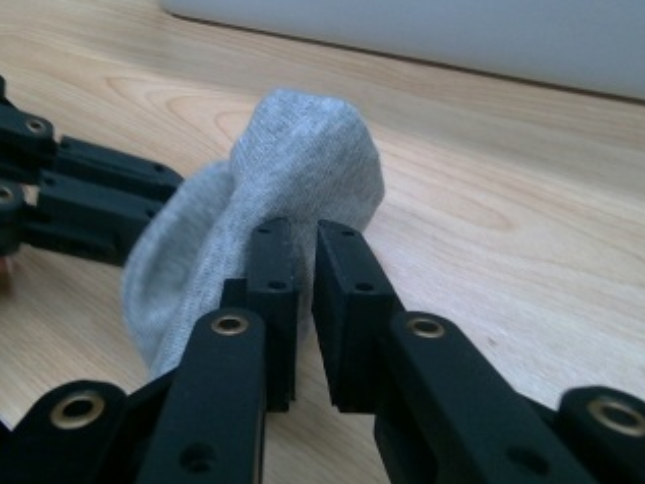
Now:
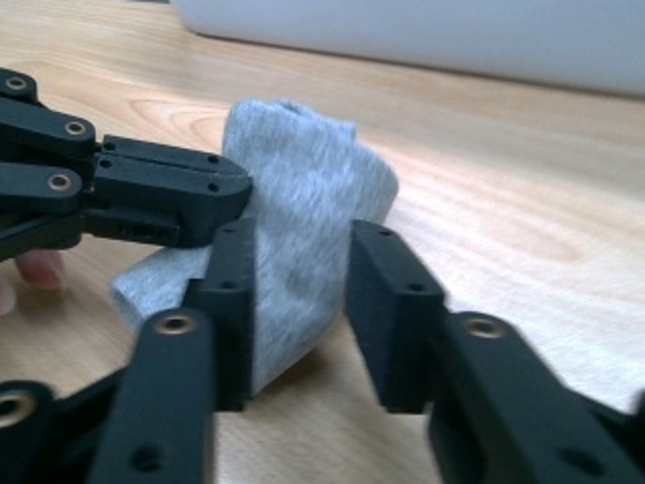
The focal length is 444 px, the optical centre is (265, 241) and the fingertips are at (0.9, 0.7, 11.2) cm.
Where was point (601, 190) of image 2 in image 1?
[535, 168]
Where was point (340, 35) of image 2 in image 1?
[311, 22]
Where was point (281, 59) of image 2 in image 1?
[255, 43]
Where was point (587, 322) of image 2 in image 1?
[518, 281]
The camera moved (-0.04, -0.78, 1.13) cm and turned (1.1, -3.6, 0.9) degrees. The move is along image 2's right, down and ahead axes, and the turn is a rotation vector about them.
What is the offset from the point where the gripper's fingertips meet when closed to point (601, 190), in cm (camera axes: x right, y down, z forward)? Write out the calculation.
In image 1: (535, 168)
Lens distortion: small
Corrected for the turn = (535, 168) rotated by (-1.1, 3.6, -0.9) degrees = (573, 169)
Shift in x = 573 - 601 = -28 px
Pixels from centre = 573 - 265 = 308 px
Depth = (focal length · move right - pixels from centre · move ahead) / shift = (444 · (-0.04) - 308 · 1.13) / (-28) = (-17.76 - 348.04) / (-28) = -365.8 / (-28) = 13.1 cm
Right of the camera = (x - centre x) · depth / focal length = (601 - 265) · 13.1 / 444 = 9.9 cm
Down from the camera = (y - centre y) · depth / focal length = (190 - 241) · 13.1 / 444 = -1.5 cm
Offset = (right, down, depth) - fingertips = (9.9, -1.5, 13.1) - (0.9, 0.7, 11.2) = (9.0, -2.2, 1.9) cm
Between the fingers? no
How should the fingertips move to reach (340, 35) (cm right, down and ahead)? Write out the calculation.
In image 1: (311, 22)
Lens distortion: small
Corrected for the turn = (311, 22) rotated by (-1.1, 3.6, -0.9) degrees = (335, 30)
Shift in x = 335 - 340 = -5 px, too small to triangulate
Estimated depth ≈ 19.2 cm
Right of the camera = (x - centre x) · depth / focal length = (340 - 265) · 19.2 / 444 = 3.2 cm
Down from the camera = (y - centre y) · depth / focal length = (35 - 241) · 19.2 / 444 = -8.9 cm
Offset = (right, down, depth) - fingertips = (3.2, -8.9, 19.2) - (0.9, 0.7, 11.2) = (2.3, -9.6, 8.0) cm
Between the fingers? no
